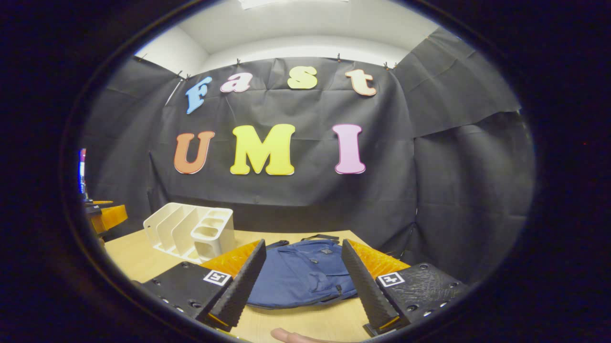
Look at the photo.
Looking through the camera, the spot at x=223, y=212 is about 545 mm away.
The distance between the lens and the schoolbag located at x=305, y=271 is 369 mm.
The distance between the camera and the spot at x=405, y=158 comes out to 716 mm.
From the lens, the spot at x=302, y=293 is about 270 mm away.
Relative to the camera, the spot at x=412, y=244 sits at a depth of 700 mm.
